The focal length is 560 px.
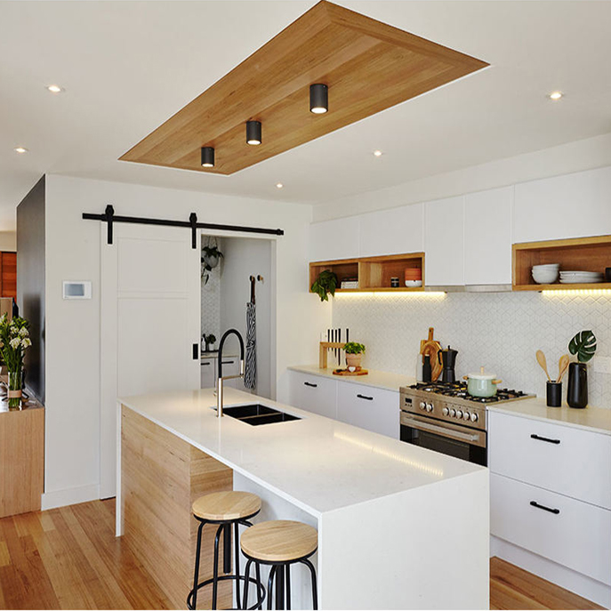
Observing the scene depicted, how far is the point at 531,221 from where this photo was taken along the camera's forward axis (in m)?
3.50

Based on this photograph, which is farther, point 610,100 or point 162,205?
point 162,205

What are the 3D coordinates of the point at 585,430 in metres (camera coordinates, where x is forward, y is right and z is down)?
(2.96, 1.47, 0.65)

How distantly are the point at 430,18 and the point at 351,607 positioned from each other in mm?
1903

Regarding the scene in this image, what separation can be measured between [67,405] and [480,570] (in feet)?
11.1

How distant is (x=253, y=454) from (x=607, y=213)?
2.33 metres

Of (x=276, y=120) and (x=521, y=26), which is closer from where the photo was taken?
(x=521, y=26)

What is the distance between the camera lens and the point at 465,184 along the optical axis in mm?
4035

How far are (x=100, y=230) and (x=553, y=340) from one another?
11.4ft

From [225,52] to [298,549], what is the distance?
1.85 m

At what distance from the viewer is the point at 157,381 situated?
4.79 m

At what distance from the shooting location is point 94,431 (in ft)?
14.7

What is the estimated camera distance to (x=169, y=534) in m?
2.97

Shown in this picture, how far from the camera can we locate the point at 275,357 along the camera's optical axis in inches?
216

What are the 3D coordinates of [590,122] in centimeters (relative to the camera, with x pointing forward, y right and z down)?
(297, 150, -97)

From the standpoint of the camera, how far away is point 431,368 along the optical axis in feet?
14.6

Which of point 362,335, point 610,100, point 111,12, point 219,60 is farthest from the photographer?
point 362,335

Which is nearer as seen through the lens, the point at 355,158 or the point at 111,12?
the point at 111,12

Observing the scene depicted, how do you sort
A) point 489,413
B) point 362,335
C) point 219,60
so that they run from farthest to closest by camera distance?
point 362,335 > point 489,413 > point 219,60

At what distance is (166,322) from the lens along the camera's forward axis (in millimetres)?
4828

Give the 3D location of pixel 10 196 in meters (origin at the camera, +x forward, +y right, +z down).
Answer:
(5.30, -2.78, -1.02)

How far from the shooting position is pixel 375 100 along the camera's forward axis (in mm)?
2656

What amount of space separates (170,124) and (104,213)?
173cm
